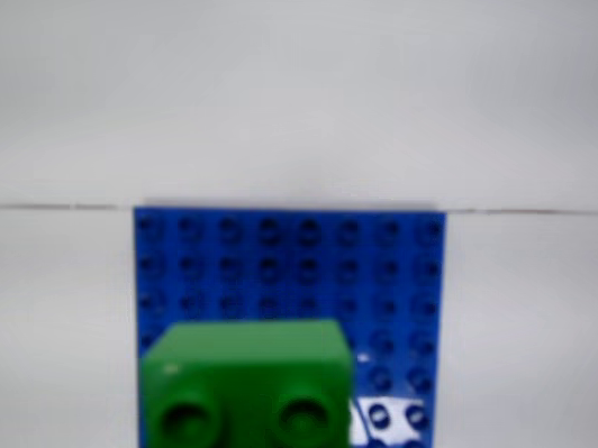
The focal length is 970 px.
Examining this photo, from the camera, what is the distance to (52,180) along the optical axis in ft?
1.146

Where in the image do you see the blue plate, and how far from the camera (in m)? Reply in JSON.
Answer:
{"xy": [299, 267], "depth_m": 0.345}

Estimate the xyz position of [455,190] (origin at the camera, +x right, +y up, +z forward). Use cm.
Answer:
(5.7, 1.2, 35.3)

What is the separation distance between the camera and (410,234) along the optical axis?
0.349 metres

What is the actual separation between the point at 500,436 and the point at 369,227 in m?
0.093

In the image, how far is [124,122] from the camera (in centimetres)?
34.8

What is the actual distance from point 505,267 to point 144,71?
0.149 m

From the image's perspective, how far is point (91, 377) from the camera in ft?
1.160

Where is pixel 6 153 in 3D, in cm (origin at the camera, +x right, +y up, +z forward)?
(-10.3, 2.5, 34.8)

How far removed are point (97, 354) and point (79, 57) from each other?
0.107 metres

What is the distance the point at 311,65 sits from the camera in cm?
34.8

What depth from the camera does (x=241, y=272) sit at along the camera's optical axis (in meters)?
0.344

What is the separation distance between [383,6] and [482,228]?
89 mm

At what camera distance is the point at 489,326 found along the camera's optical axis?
1.170 feet

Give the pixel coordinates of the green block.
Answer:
(248, 412)

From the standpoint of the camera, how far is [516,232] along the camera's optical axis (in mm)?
355
